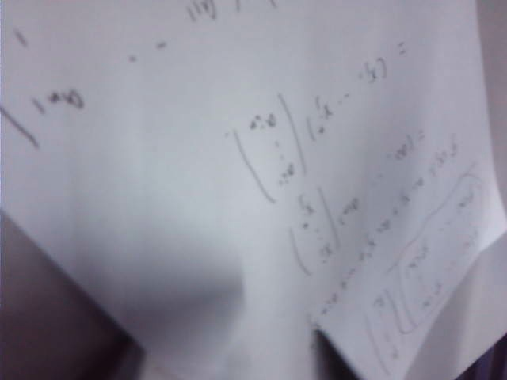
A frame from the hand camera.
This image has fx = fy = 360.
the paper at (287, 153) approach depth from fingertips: 47 mm
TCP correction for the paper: right 18 mm / up 32 mm
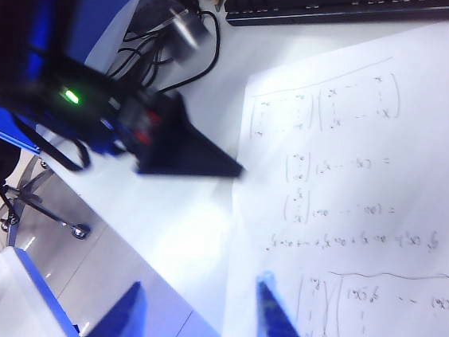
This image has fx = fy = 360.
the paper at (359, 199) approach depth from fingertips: 173 mm
